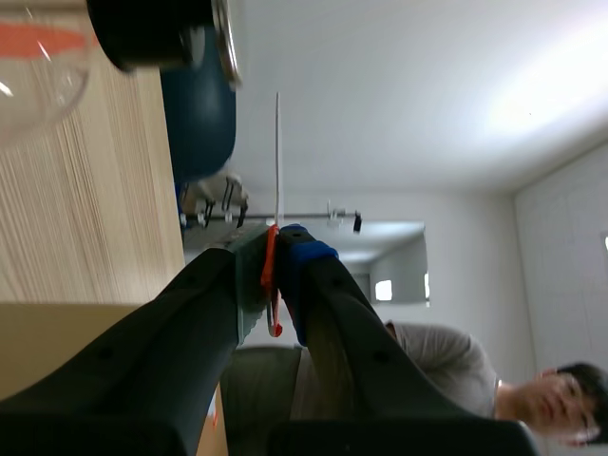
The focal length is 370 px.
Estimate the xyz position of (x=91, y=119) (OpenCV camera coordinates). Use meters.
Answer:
(-0.181, -0.089, 0.305)

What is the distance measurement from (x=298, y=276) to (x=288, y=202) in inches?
98.26

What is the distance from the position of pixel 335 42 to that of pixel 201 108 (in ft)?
2.69

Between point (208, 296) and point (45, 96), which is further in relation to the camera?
point (45, 96)

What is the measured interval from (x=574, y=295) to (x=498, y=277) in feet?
1.62

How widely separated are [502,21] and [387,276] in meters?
1.89

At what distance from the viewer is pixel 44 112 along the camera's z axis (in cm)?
24.9

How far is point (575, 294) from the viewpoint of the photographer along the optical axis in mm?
1985

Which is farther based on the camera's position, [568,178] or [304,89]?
[568,178]

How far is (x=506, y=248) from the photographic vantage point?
2.48 metres

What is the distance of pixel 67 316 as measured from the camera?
0.18 m

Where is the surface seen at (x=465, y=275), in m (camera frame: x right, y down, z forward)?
(1.040, 0.334, 2.460)

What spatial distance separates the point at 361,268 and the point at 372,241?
0.23 meters

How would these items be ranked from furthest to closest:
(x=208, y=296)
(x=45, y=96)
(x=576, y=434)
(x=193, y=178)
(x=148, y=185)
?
(x=576, y=434) → (x=193, y=178) → (x=148, y=185) → (x=45, y=96) → (x=208, y=296)

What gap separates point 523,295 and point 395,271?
0.84 metres

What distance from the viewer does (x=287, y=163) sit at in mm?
2112

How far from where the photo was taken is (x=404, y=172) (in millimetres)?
2223

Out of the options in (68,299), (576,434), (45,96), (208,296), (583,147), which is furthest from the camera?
(583,147)

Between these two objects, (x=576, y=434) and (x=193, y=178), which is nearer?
(x=193, y=178)

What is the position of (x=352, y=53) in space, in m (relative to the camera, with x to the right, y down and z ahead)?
(0.147, -0.581, 1.249)

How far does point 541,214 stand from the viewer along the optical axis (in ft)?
7.45

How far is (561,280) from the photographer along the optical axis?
209.1 cm

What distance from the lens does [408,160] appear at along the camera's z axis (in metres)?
2.06
